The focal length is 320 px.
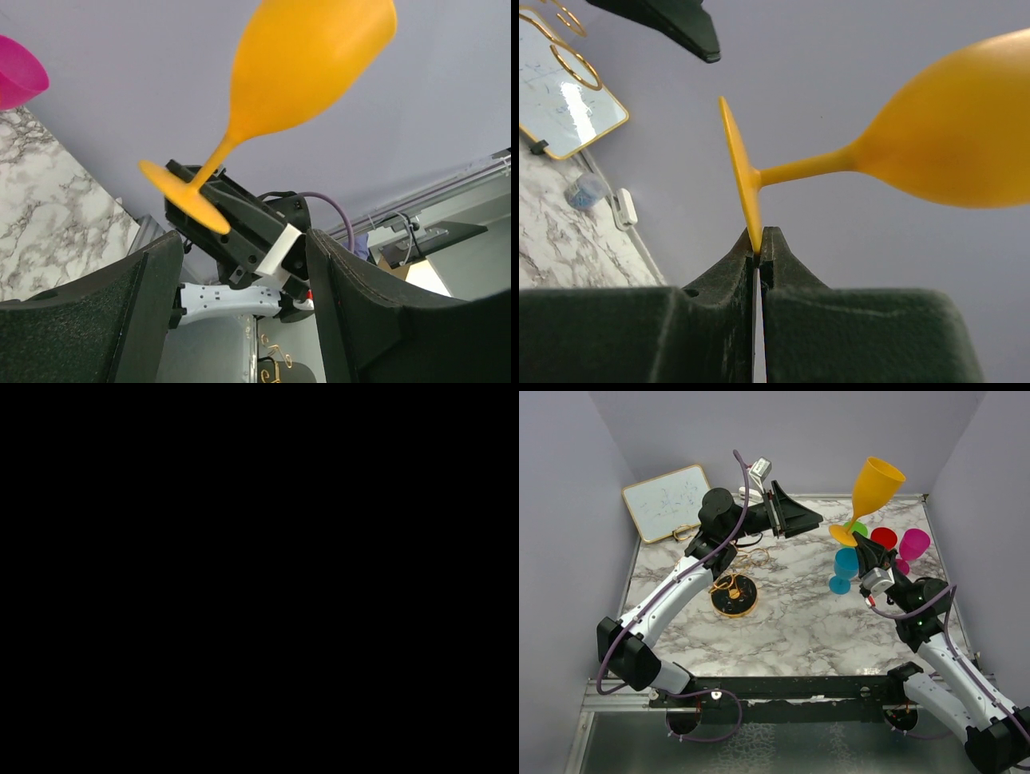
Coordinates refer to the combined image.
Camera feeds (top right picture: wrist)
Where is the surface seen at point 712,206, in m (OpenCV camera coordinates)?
(-0.143, 0.031, 0.702)

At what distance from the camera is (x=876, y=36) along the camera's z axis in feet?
2.07

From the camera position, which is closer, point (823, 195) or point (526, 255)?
point (526, 255)

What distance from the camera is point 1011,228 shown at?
22.57 inches

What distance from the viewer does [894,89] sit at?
623 mm

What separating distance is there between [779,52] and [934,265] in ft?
1.77

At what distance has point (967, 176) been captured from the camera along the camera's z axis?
0.12 metres

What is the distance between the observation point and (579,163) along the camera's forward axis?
0.71 metres

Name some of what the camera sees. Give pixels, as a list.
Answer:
- wine glass (934,152)

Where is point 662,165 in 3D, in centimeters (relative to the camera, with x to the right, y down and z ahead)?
(-26.3, -6.4, 73.2)

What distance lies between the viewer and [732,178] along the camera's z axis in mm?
695

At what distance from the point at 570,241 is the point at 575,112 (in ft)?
0.95

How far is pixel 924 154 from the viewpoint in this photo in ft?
0.41

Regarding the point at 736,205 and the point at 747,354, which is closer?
the point at 747,354

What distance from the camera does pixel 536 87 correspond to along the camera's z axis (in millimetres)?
626

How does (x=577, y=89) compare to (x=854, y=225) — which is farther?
(x=577, y=89)

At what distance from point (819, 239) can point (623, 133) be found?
1.739ft

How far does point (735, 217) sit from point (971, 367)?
67.0cm
